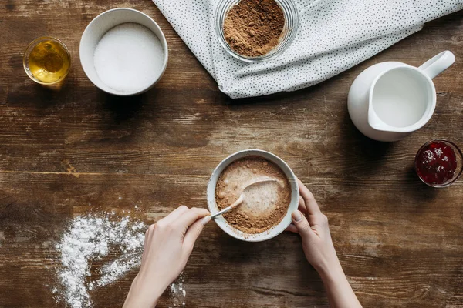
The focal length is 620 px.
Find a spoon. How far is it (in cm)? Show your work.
Pixel: (242, 195)
Edge pixels: (211, 219), (268, 176)
Size in pixels = √((268 − 211)² + (219 − 176)²) = 71 px
Physical size ≈ 10.2 cm
Distance = focal length × physical size ÷ size in pixels = 620 × 10.2 ÷ 71 = 89.1 cm
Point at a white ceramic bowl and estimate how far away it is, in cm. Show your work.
Pixel: (222, 219)
Edge pixels: (238, 152), (267, 239)
Size in pixels = √((267 − 238)² + (239 − 152)²) = 92 px
Physical size ≈ 13.1 cm
Distance = focal length × physical size ÷ size in pixels = 620 × 13.1 ÷ 92 = 88.3 cm
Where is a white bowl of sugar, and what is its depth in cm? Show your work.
Pixel: (123, 51)
Edge pixels: (88, 25), (160, 78)
Size in pixels = √((160 − 88)² + (78 − 25)²) = 89 px
Physical size ≈ 13.5 cm
Distance = focal length × physical size ÷ size in pixels = 620 × 13.5 ÷ 89 = 94.0 cm
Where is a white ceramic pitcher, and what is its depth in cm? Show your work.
Pixel: (395, 97)
Edge pixels: (353, 123), (454, 60)
Size in pixels = √((454 − 353)² + (123 − 60)²) = 119 px
Physical size ≈ 17.3 cm
Distance = focal length × physical size ÷ size in pixels = 620 × 17.3 ÷ 119 = 90.1 cm
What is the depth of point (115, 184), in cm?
96.8
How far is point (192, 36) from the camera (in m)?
0.955
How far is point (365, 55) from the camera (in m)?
0.950
